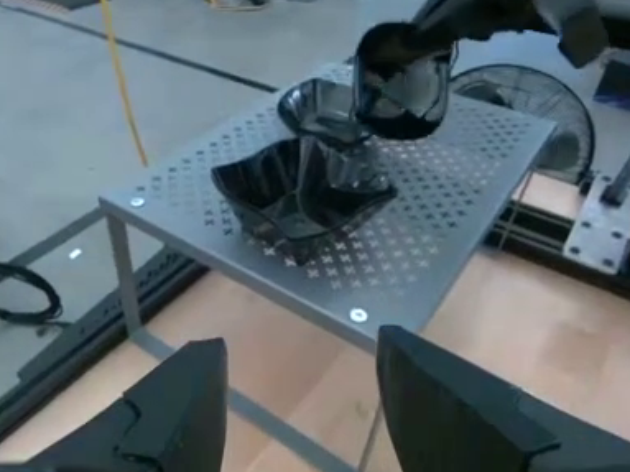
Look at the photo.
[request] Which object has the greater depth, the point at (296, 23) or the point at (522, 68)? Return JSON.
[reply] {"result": "point at (296, 23)"}
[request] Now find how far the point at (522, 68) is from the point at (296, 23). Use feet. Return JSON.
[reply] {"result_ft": 8}
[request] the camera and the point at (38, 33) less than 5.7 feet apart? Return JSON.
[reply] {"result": false}
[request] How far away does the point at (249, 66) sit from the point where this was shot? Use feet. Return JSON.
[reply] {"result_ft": 10}
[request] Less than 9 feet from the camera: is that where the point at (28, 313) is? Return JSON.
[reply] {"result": true}
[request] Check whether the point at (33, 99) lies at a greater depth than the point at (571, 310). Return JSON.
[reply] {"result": true}
